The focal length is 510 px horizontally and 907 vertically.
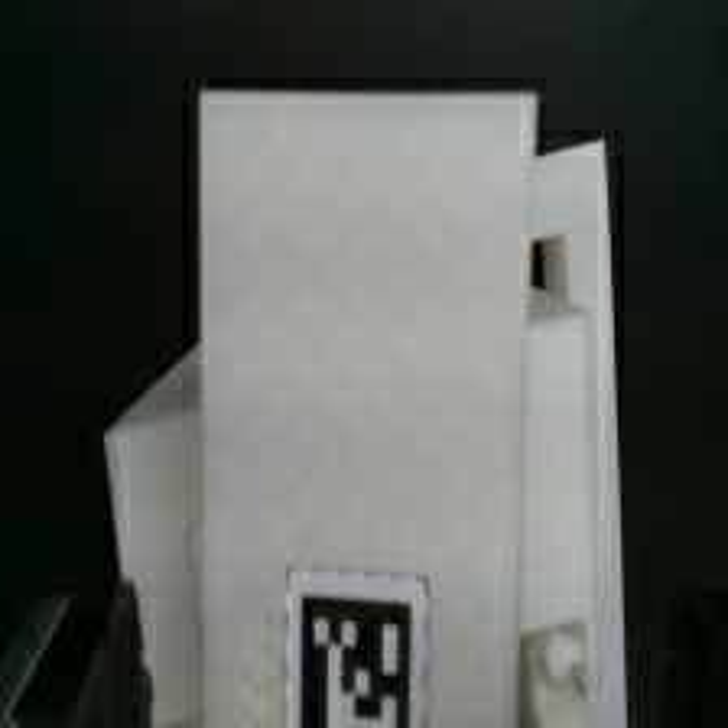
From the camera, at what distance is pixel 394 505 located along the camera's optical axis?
0.097m

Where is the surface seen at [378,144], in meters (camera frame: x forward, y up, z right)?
(0.092, 0.022, 0.002)

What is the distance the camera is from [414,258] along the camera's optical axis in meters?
0.094

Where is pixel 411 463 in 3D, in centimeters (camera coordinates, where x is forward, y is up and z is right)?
(9.7, -1.1, 0.8)

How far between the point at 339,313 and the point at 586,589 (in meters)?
0.088

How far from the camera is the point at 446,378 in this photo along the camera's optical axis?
96 mm

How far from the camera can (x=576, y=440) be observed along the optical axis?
0.451 feet

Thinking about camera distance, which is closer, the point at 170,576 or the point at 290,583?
the point at 290,583

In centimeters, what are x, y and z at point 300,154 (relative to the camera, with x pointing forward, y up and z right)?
(9.2, 2.1, -1.2)

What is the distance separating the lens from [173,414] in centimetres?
12.8

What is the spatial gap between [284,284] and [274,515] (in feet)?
0.080

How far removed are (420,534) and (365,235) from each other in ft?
0.109

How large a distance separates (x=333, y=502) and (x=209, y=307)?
0.030 m

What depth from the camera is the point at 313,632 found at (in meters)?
0.094

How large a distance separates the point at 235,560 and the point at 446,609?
40 mm

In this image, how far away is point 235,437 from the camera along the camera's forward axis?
0.094 meters

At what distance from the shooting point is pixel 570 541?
0.138 m

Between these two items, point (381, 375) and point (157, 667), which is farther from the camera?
point (157, 667)

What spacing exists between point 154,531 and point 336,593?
5.9 centimetres

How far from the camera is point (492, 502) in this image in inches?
3.75
